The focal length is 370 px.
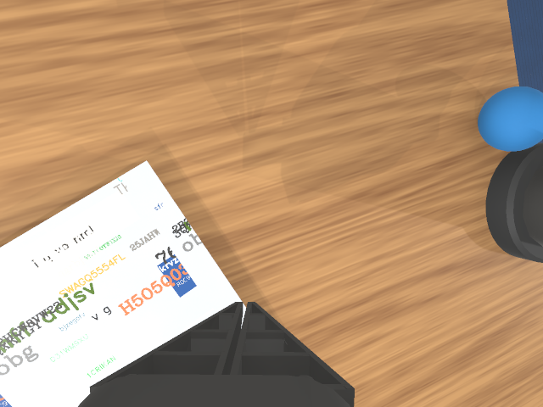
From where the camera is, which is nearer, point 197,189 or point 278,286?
point 197,189

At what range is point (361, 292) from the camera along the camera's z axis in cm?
25.0

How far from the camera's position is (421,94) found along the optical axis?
25.0 centimetres

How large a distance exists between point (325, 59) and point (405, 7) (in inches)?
2.68

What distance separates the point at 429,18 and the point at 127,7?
0.190 m

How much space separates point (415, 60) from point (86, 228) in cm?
22.5

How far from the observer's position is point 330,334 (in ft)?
0.806

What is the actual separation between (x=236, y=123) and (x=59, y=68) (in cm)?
9.3

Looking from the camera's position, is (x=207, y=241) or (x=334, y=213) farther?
(x=334, y=213)

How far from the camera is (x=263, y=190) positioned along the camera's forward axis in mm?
222

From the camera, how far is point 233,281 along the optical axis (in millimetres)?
222

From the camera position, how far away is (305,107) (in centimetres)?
22.6

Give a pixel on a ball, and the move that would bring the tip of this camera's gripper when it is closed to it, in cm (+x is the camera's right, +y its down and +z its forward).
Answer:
(512, 119), offset (16.2, -9.5, 8.3)

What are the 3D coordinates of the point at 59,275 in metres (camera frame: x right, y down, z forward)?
(-0.102, 0.034, 0.177)

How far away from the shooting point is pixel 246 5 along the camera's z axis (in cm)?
20.9

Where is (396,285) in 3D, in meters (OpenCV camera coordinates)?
(0.087, 0.057, 0.258)

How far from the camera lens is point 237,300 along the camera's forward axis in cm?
20.6

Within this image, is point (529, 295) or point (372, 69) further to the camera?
point (529, 295)
